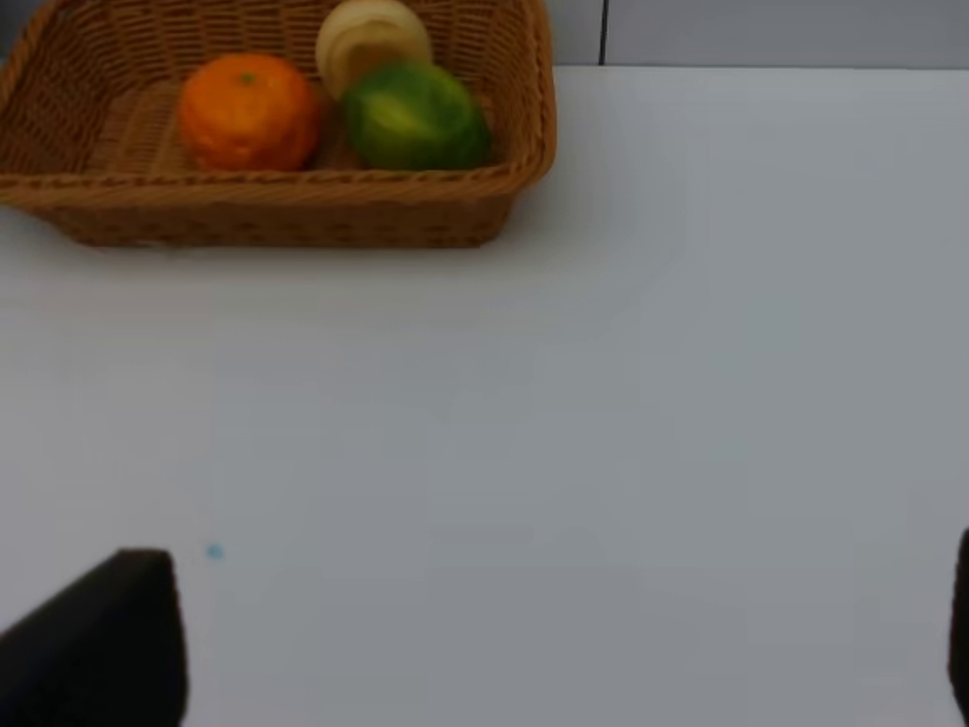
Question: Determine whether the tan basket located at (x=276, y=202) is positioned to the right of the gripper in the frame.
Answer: no

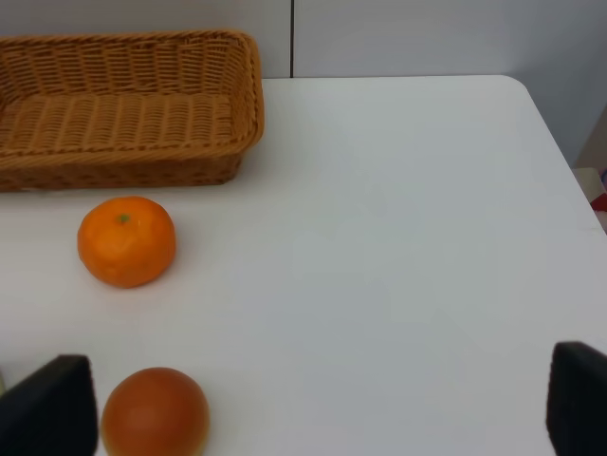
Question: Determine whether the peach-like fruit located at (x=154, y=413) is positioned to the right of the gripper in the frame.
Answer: no

